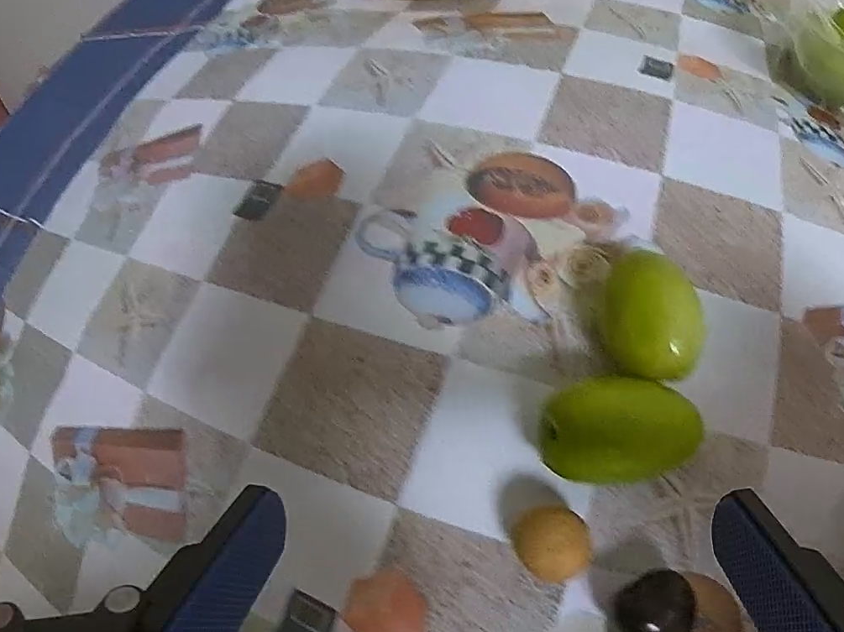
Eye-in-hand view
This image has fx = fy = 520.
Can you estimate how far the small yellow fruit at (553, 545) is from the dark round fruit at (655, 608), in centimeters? 4.0
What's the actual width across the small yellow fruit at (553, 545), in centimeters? 2.4
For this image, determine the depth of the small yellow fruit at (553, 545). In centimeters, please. 15.4
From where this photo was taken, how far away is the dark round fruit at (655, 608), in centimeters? 14.3
